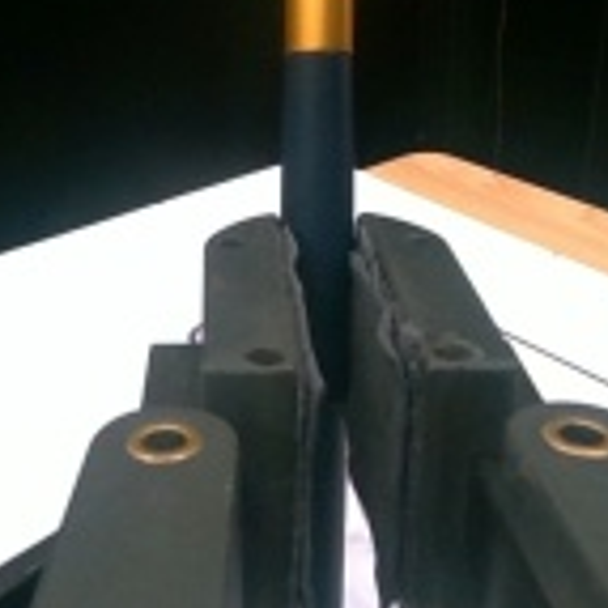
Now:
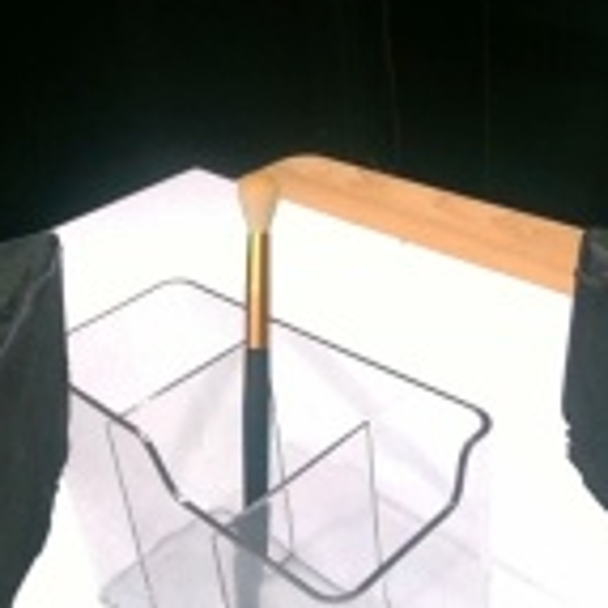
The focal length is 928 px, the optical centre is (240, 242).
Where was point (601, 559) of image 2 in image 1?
out of view
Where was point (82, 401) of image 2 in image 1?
hidden
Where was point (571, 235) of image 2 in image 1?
out of view
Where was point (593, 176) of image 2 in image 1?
out of view
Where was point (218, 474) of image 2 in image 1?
hidden
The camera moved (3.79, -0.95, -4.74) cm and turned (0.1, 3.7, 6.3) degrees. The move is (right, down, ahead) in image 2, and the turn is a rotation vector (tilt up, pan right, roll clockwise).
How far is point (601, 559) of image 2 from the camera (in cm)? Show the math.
Same point in image 1: out of view, so can't triangulate
Depth by eye ≈ 31.1 cm
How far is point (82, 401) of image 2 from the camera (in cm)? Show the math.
Same point in image 1: hidden, so can't triangulate
Depth by eye ≈ 25.9 cm
